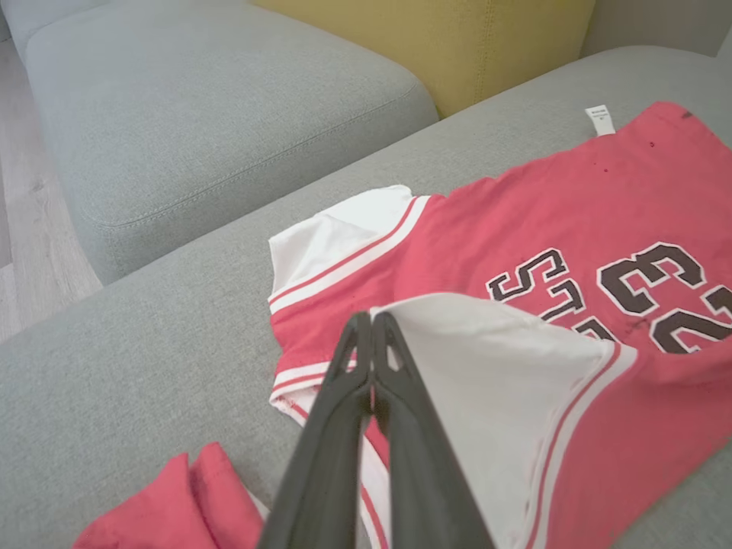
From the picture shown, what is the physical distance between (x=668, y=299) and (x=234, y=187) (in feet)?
1.498

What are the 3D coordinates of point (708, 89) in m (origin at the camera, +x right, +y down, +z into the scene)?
(0.409, -0.222, 0.429)

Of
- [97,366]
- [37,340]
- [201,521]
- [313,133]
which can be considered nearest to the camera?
[201,521]

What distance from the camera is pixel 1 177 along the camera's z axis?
119.5cm

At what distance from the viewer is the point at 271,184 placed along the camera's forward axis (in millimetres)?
500

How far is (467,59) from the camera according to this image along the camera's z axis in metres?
0.595

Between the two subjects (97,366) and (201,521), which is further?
(97,366)

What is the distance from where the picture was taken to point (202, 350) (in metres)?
0.260

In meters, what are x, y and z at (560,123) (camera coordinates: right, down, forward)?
(0.208, -0.162, 0.398)

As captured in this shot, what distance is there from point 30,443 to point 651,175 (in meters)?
0.516

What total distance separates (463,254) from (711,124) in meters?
0.335

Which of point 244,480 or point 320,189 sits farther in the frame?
point 320,189

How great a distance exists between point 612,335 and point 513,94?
37.0 cm

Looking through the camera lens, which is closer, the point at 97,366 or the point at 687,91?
the point at 97,366

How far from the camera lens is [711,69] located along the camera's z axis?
0.472m

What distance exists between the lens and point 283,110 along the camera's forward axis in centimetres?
52.6

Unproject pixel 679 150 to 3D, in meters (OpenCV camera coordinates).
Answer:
(0.287, -0.114, 0.332)

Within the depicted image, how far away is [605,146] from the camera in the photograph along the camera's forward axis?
345 millimetres

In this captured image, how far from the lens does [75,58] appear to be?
2.456ft

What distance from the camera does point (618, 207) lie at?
0.963 ft

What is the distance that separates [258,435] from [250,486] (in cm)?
2.8

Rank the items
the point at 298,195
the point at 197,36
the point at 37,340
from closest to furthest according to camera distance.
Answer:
the point at 37,340, the point at 298,195, the point at 197,36

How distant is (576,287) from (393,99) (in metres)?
0.435
